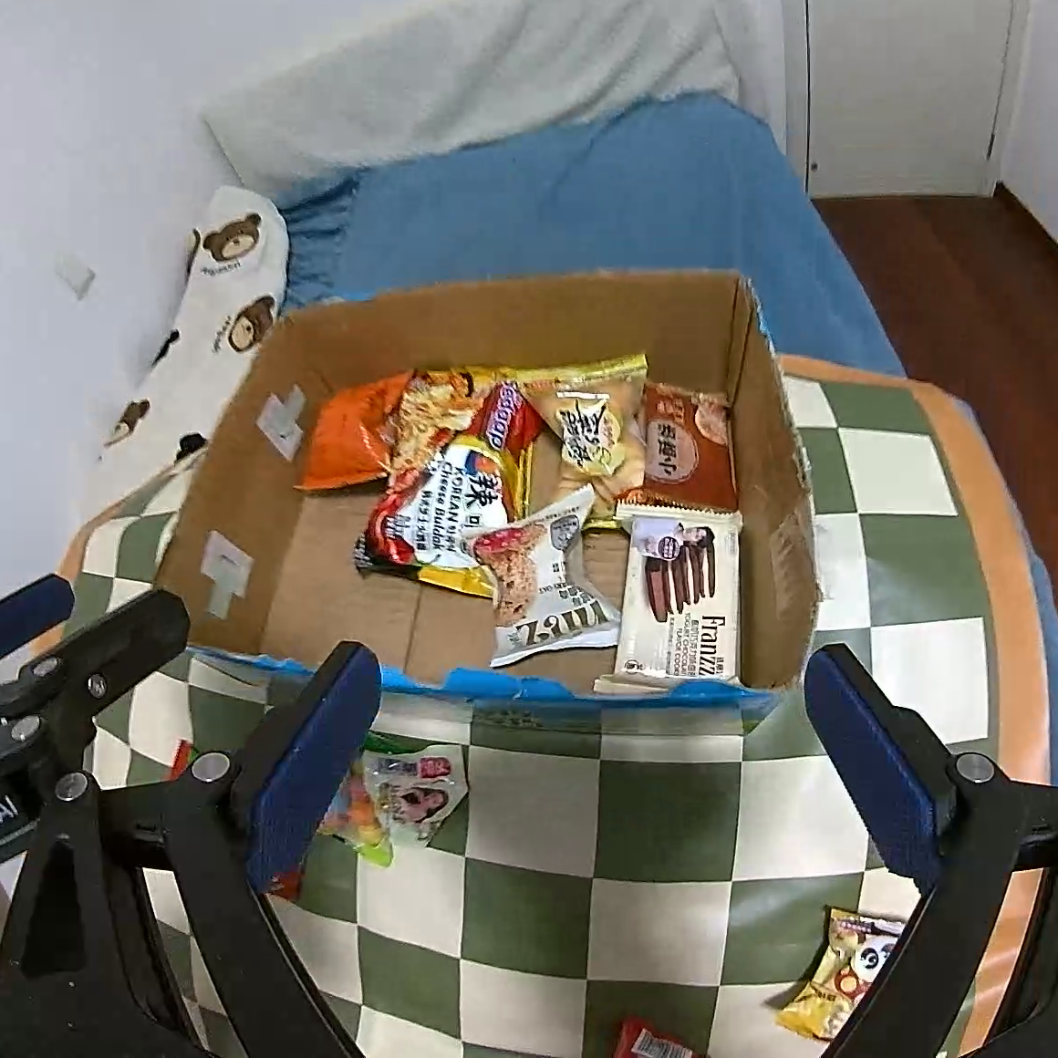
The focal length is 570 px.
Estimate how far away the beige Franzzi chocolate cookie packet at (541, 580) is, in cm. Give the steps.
True span ≈ 7.4 cm
Endpoints: (529, 515), (555, 648)
Span in the image = √((555 − 529)² + (648 − 515)²) = 136 px
Depth = focal length × true span / span in the image = 570 × 7.4 / 136 = 31.0 cm
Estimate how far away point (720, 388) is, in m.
0.385
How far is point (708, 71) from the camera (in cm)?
115.3
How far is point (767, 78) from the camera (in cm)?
120.3
